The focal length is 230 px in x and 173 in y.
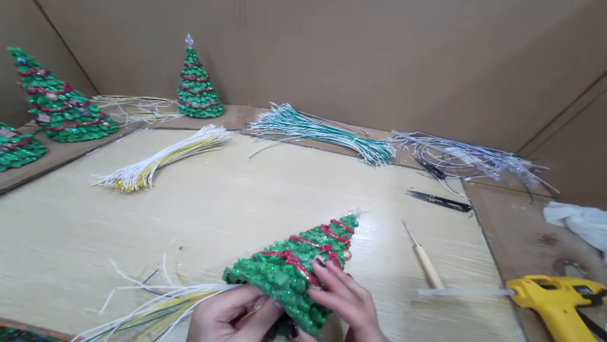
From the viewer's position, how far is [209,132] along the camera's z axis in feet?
1.463

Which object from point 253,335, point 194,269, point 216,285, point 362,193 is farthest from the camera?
point 362,193

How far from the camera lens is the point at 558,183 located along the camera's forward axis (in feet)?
5.967

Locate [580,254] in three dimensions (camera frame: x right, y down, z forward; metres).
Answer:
(0.397, 0.160, 0.299)

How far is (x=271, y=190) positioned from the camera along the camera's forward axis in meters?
0.370

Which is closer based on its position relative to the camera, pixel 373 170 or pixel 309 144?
pixel 373 170

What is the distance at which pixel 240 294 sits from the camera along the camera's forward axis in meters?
0.168

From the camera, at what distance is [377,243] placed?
299 millimetres

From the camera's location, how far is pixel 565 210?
346mm

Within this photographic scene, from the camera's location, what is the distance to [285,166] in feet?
1.389

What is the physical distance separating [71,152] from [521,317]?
2.268 ft

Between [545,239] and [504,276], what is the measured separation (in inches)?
5.17

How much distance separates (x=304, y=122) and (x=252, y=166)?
0.701 ft

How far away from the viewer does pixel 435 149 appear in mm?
524

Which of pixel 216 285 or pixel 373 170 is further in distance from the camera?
pixel 373 170

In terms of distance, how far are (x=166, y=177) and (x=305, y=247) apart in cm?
28.6

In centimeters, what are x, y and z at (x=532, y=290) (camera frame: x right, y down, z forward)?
(24.5, 17.0, 22.4)

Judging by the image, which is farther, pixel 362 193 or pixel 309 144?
pixel 309 144

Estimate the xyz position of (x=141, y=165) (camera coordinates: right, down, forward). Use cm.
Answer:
(-24.9, -1.1, 36.1)

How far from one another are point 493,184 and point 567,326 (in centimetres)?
30.3

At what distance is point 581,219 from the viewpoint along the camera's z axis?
0.329 m

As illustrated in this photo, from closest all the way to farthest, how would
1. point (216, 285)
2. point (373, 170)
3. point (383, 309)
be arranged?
point (216, 285), point (383, 309), point (373, 170)

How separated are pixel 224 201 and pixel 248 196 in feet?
0.120
